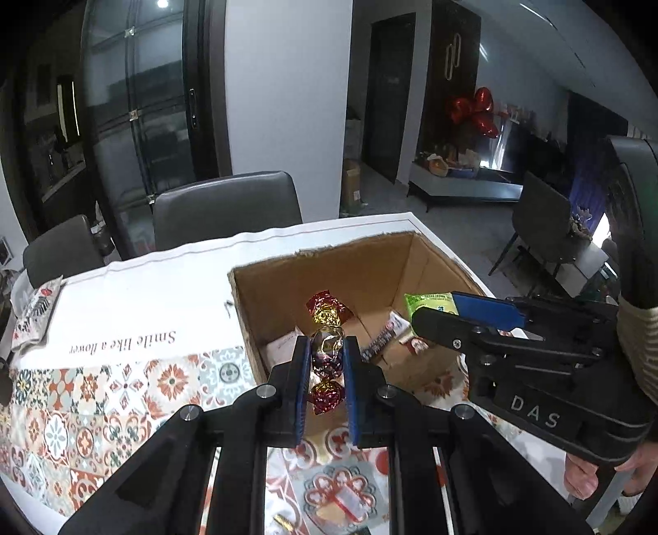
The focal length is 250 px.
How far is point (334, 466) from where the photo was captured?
23.7cm

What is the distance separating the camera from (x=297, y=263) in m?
0.27

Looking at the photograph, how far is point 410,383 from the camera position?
0.845ft

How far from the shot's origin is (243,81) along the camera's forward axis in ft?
2.79

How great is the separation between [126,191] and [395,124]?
8.761 feet

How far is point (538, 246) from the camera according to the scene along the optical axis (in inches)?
43.35

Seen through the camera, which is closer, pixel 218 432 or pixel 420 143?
pixel 218 432

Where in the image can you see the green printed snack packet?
(428,305)

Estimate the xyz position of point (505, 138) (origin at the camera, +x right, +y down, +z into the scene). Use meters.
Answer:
(2.295, -1.806, 2.252)

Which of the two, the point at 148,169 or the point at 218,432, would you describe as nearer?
the point at 218,432

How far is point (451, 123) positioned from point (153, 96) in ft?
8.43

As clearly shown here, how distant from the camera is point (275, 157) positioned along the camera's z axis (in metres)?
1.18

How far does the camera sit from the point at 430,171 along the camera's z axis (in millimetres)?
2048

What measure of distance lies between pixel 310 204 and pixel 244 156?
0.49m

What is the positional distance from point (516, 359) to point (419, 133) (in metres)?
2.62

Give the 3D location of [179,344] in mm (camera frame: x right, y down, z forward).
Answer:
(-232, 103, 344)

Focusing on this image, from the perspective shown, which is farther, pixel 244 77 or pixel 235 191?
pixel 244 77

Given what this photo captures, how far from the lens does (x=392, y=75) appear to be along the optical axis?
210.6 centimetres
